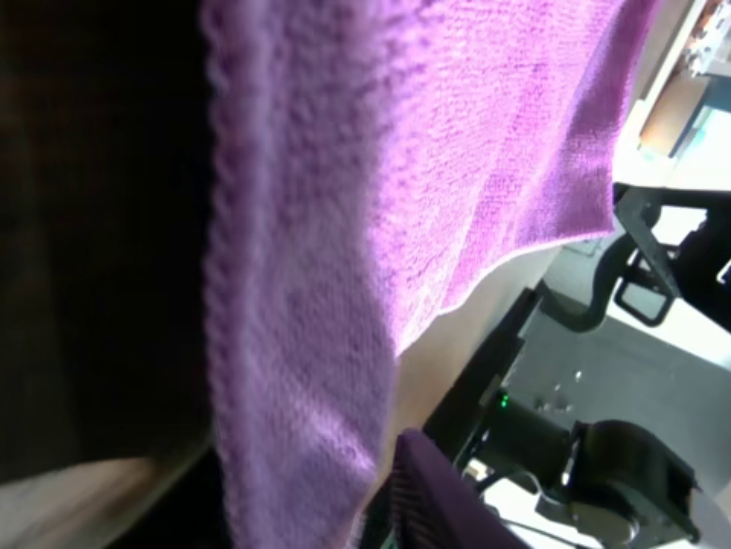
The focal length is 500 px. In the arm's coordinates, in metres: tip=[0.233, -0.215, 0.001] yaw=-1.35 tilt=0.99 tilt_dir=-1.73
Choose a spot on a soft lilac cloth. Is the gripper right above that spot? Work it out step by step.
Soft lilac cloth: at (416, 116)
Going straight down, the gripper lands at: (312, 450)
Gap right in the picture ≈ 0.043 m
Gap up in the picture ≈ 0.049 m
Picture right, in the arm's axes = (cos(yaw), sin(yaw)) = (cos(-1.35), sin(-1.35)) = (0.219, -0.976)
Picture up, in the arm's axes = (-sin(yaw), cos(yaw)) = (0.976, 0.219)
Move = gap right · picture right + gap up · picture up = 0.043 · (0.219, -0.976) + 0.049 · (0.976, 0.219) = (0.057, -0.031) m
New position = tip + move = (0.233, -0.215) + (0.057, -0.031) = (0.290, -0.246) m
Length of the move = √(0.057² + (-0.031)²) = 0.065 m
Lined up (within 0.02 m)? 0.065 ≥ 0.02, so no
